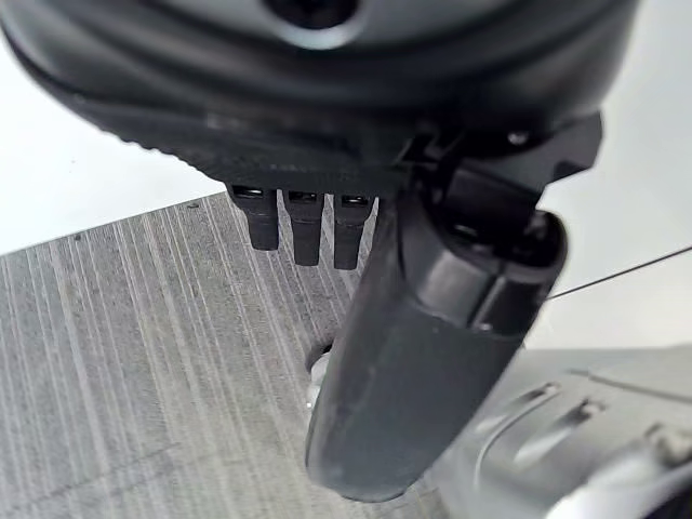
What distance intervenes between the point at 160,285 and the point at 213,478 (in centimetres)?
37.8

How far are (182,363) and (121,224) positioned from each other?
32.7 cm

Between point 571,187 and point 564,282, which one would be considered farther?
point 564,282

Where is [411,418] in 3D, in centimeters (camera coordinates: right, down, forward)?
(1.2, 3.5, 7.8)

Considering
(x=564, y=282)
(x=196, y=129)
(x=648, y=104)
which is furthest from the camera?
(x=564, y=282)

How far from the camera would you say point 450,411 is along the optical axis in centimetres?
7.4

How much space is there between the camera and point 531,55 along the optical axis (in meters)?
0.043

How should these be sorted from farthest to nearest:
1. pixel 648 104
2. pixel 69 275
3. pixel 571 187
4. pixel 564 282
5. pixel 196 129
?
1. pixel 69 275
2. pixel 564 282
3. pixel 571 187
4. pixel 648 104
5. pixel 196 129

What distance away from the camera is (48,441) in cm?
58.8

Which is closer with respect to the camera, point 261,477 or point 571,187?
point 571,187

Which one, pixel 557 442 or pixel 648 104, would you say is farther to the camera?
pixel 648 104

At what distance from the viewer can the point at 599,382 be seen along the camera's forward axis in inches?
4.89

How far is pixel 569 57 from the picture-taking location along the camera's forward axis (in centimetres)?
4.3

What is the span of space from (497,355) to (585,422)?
78 millimetres

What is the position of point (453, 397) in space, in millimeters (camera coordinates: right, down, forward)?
(20, 27, 70)

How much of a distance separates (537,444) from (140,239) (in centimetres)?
78.8

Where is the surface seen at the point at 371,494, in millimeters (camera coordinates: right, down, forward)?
(4, 71, 106)

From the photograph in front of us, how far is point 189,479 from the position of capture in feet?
1.908

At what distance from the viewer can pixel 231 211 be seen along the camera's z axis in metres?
0.718

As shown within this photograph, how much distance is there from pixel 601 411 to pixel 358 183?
10.9cm

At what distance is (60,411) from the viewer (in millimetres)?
603

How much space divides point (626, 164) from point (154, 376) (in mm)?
821

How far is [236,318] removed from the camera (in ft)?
2.172
